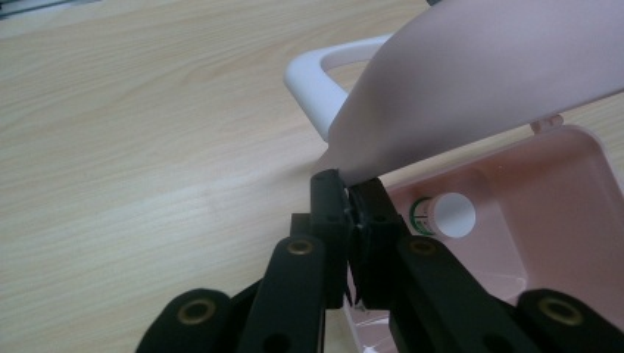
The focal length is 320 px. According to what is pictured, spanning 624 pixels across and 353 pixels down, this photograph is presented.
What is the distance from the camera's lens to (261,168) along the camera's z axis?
329 millimetres

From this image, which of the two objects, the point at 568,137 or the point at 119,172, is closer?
the point at 568,137

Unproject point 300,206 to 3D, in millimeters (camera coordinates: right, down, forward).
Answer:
(-12, 30, 327)

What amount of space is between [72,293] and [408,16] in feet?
1.489

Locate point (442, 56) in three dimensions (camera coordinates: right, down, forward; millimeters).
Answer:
(27, -25, 65)

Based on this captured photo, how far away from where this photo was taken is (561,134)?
26.0 cm

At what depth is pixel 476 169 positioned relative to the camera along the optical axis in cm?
35.2

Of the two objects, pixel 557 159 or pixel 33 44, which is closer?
pixel 557 159

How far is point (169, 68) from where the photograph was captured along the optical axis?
334 mm

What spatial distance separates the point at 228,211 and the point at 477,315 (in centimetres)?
28.8

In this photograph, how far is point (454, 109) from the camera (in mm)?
66

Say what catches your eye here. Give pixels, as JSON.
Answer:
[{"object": "white handle", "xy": [317, 81]}]

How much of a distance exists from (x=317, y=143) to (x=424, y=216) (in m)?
0.131

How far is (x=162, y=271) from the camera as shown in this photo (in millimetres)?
304

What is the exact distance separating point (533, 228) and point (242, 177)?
0.299 m

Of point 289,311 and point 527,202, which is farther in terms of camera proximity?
point 527,202

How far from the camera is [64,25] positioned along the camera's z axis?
0.327 m

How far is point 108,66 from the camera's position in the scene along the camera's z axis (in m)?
0.326
